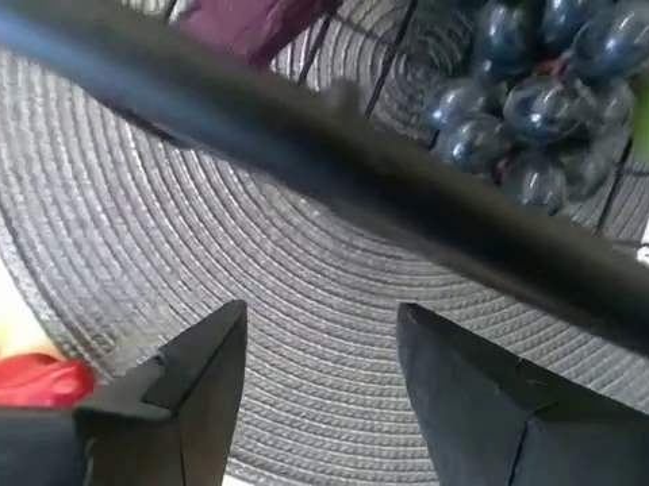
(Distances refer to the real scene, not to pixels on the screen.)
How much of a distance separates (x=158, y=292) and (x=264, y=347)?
0.049m

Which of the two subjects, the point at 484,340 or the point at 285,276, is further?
the point at 285,276

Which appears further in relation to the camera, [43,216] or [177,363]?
[43,216]

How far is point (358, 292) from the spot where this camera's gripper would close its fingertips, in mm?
75

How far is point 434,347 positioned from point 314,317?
0.328 feet

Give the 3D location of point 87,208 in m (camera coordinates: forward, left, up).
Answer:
(0.167, 0.094, 0.014)

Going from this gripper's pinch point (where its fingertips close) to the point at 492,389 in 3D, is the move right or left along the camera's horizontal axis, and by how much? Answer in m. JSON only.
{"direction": "right", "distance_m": 0.024}

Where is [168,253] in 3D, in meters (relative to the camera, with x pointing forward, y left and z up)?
(0.172, 0.063, -0.004)

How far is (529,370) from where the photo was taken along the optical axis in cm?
7.2

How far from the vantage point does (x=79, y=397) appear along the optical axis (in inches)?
5.91

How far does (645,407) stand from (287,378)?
0.160 meters

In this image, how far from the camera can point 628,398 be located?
0.663 feet

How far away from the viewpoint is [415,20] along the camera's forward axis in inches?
7.08

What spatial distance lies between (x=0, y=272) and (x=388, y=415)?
0.559 ft

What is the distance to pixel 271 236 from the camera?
7.00 inches

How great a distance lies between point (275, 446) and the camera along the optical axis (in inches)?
7.24

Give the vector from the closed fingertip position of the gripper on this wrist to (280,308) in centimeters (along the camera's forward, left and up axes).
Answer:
(7.0, 2.0, -0.7)

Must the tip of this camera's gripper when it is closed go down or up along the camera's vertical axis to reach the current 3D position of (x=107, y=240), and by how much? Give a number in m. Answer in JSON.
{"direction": "up", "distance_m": 0.021}

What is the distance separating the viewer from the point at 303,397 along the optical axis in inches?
7.23

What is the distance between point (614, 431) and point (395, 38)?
0.167 meters

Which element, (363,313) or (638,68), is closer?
(638,68)

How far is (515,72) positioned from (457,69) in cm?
2.6

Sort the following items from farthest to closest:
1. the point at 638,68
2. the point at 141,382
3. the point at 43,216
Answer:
the point at 43,216
the point at 638,68
the point at 141,382

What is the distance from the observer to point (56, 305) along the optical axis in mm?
167

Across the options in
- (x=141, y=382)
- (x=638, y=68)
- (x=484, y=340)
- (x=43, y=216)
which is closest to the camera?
(x=141, y=382)

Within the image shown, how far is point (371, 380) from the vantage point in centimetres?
18.7

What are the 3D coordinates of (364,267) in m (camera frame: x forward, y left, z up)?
(0.184, -0.016, -0.010)
